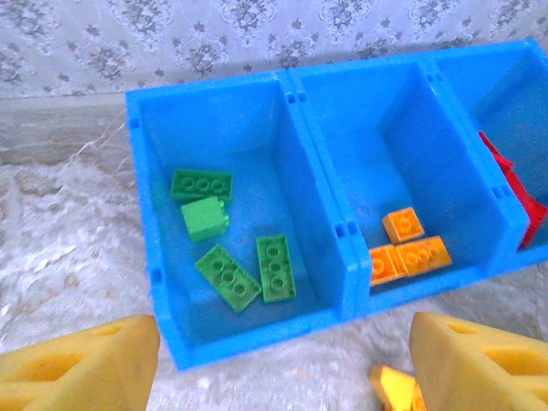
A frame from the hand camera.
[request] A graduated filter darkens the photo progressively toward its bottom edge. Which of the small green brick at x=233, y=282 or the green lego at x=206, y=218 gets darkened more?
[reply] the small green brick
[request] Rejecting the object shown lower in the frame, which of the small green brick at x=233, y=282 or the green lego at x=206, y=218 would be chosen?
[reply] the green lego
